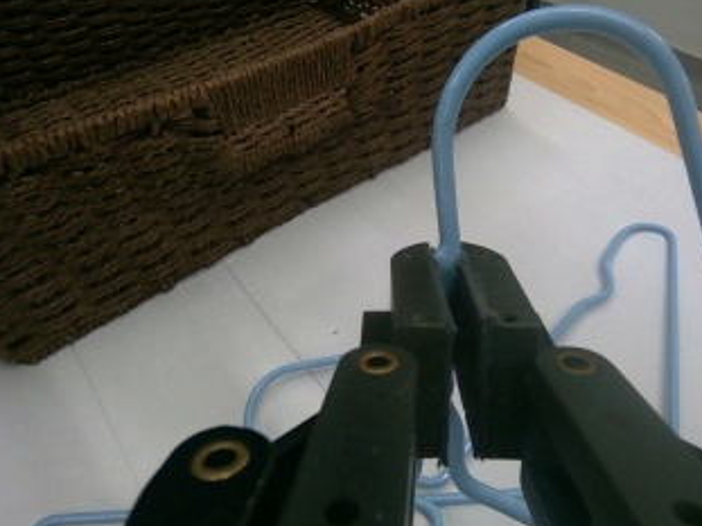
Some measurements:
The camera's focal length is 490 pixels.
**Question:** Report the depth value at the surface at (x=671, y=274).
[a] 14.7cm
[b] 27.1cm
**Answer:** b

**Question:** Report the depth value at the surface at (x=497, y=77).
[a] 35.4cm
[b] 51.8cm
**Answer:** a

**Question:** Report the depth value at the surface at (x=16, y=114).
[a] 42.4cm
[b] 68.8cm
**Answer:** a

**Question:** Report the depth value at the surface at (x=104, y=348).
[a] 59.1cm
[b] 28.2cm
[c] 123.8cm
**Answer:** b

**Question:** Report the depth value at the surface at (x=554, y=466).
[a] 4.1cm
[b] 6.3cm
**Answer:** b

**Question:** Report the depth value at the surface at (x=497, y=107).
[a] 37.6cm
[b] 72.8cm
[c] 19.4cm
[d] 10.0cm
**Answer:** a

